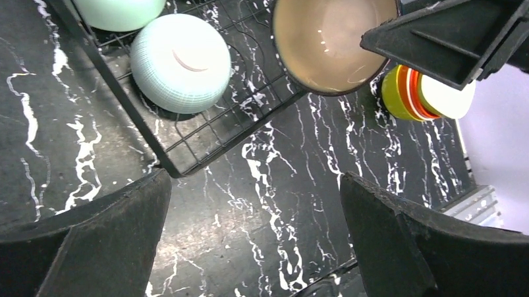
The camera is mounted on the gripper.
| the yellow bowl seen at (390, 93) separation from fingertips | 42.3 cm. |
